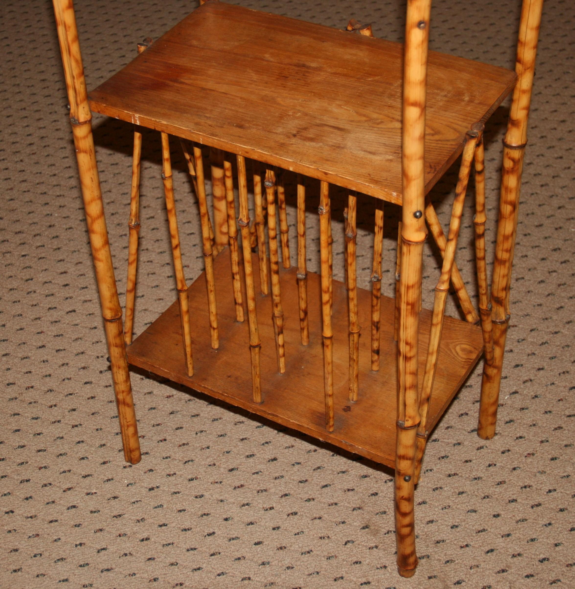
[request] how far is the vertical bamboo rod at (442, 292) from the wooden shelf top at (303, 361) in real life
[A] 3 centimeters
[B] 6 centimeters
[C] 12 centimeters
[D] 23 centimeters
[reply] [D] 23 centimeters
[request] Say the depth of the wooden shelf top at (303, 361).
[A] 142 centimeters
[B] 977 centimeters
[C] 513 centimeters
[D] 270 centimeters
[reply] [A] 142 centimeters
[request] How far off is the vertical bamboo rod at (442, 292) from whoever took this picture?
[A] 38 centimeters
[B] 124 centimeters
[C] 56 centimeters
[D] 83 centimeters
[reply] [B] 124 centimeters
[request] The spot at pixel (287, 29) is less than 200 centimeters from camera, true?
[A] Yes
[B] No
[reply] [A] Yes
